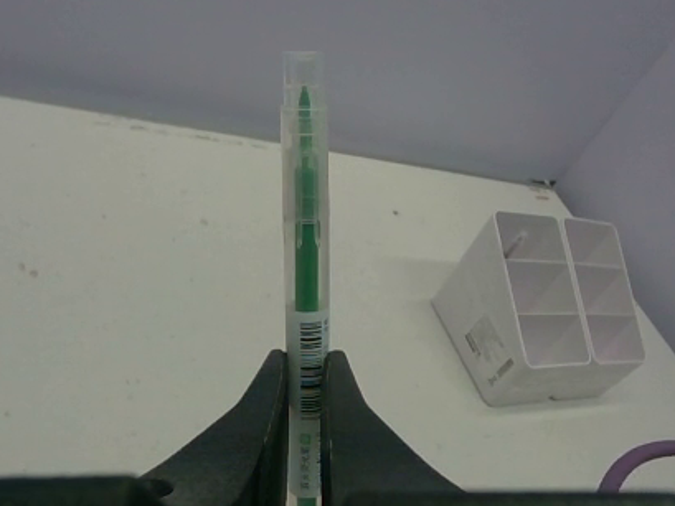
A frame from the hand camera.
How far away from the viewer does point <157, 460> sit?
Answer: In camera coordinates, point <157, 460> has a depth of 0.45 m.
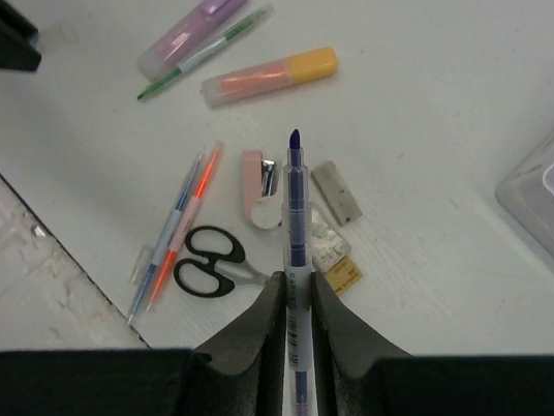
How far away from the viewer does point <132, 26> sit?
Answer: In camera coordinates, point <132, 26> has a depth of 0.37 m.
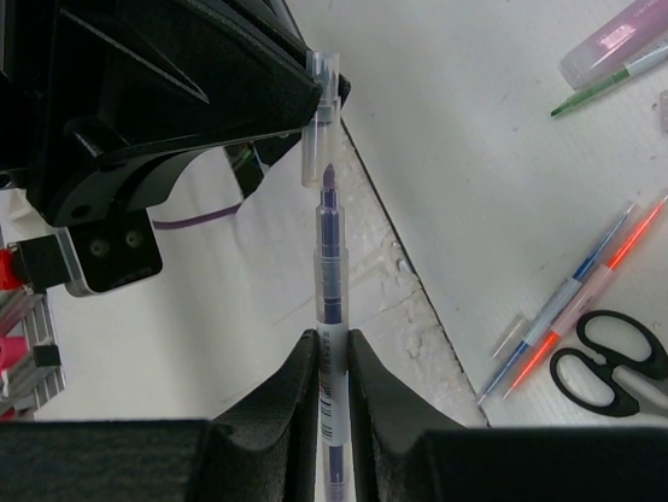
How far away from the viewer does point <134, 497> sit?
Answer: In camera coordinates, point <134, 497> has a depth of 0.03 m.
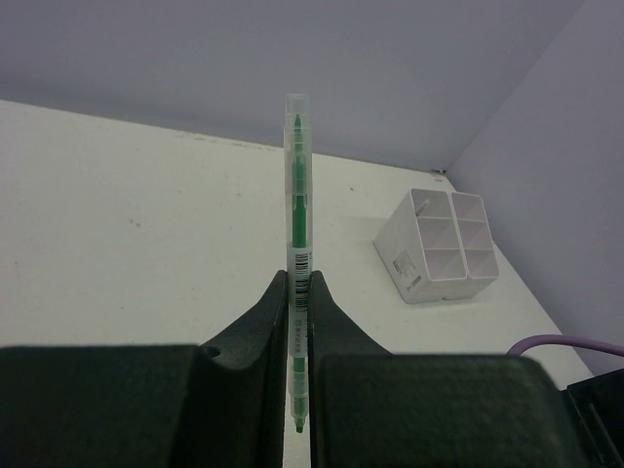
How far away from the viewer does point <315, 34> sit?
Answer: In camera coordinates, point <315, 34> has a depth of 0.67 m.
